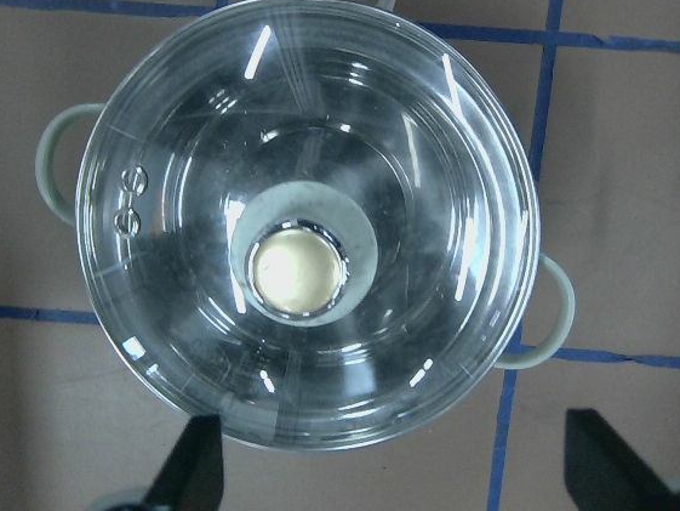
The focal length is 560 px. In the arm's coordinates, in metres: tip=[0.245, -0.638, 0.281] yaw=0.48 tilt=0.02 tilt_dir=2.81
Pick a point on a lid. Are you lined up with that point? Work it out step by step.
Lid: pixel (309, 222)
Spot straight below the gripper: (371, 263)
Gap right in the picture: about -0.029 m
Gap up in the picture: about 0.051 m
Picture right, in the arm's axes = (cos(yaw), sin(yaw)) = (cos(0.48), sin(0.48)) = (0.887, 0.462)
Picture up, in the arm's axes = (-sin(yaw), cos(yaw)) = (-0.462, 0.887)
Move = gap right * picture right + gap up * picture up = -0.029 * (0.887, 0.462) + 0.051 * (-0.462, 0.887) = (-0.049, 0.032) m
Target = tip + move = (0.245, -0.638) + (-0.049, 0.032) = (0.196, -0.606) m
Distance to move = sqrt((-0.049)^2 + 0.032^2) = 0.059 m
Lined up (within 0.02 m)? 0.059 >= 0.02, so no
